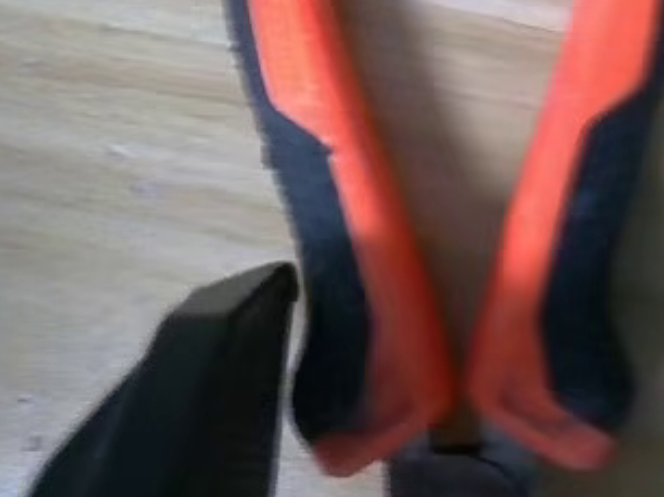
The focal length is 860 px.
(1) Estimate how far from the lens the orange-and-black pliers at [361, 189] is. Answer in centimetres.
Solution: 10.0 centimetres
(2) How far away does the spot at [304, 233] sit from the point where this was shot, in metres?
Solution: 0.101 metres
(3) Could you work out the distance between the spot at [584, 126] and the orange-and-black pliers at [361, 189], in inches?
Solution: 1.1 inches
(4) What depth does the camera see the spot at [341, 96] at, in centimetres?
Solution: 10.3 centimetres
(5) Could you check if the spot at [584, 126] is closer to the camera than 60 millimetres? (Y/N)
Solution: N
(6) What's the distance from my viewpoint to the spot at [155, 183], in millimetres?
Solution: 121 millimetres
